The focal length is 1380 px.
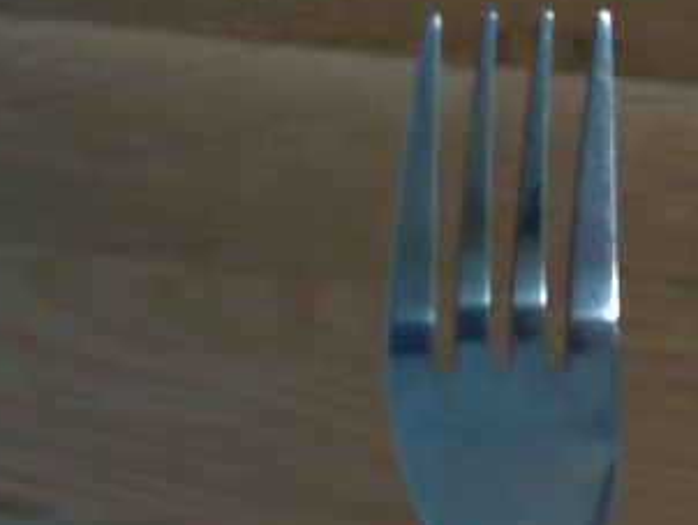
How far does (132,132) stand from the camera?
0.29 meters

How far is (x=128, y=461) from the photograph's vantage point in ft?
0.85

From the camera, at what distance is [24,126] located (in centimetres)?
28.8

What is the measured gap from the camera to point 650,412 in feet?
0.86

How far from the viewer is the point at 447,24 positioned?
29.5 centimetres

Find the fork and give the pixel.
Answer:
(511,408)

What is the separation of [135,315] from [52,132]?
4.5 cm

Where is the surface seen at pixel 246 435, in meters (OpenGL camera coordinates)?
(-0.020, -0.033, -0.262)

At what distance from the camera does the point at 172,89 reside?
0.29 meters

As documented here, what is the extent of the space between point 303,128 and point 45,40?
60 millimetres

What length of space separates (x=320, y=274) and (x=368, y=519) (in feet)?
0.16

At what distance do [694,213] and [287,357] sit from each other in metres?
0.08

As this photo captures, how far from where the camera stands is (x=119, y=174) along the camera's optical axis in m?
0.28

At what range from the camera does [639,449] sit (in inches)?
10.25

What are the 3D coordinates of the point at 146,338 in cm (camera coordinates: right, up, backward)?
(-4.0, -1.5, -27.0)
